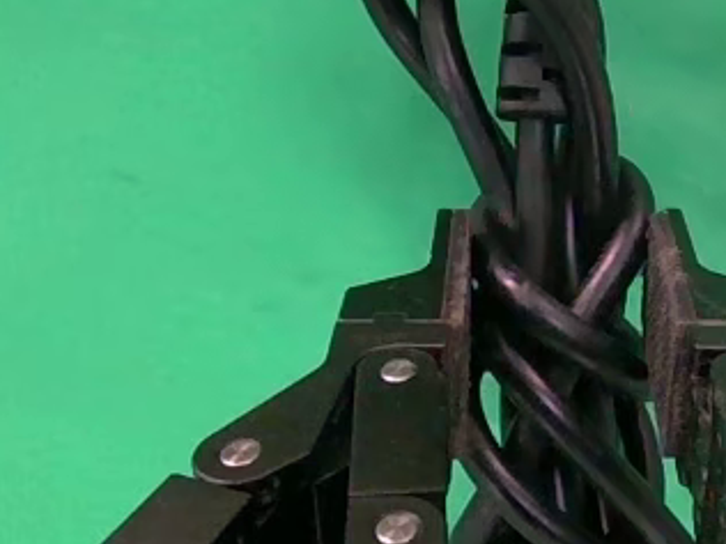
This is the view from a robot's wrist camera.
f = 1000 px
camera to the spot at 228,453 distance pls
Reply in plain English.
0.113 metres.

Camera-to-spot at 3,1 range? Reply in plain English.
About 0.262 metres from the camera.

Out of the spot at 423,336 and the spot at 210,336, which is closer in? Reply in plain English.
The spot at 423,336, I think.

Roughly how far is the spot at 24,237 from the spot at 228,453 in the actual scene? Reply in plain English.
About 0.177 metres.

Camera distance of the spot at 24,237? Reply in plain English.
About 0.272 metres.

